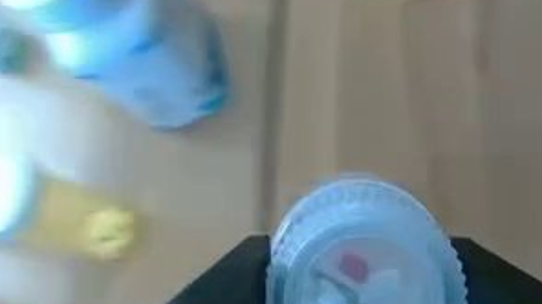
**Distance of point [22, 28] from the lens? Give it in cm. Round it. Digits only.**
29

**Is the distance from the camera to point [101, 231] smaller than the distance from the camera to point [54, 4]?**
no

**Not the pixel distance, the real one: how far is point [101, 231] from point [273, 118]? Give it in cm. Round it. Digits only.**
8

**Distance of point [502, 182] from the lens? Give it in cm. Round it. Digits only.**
32

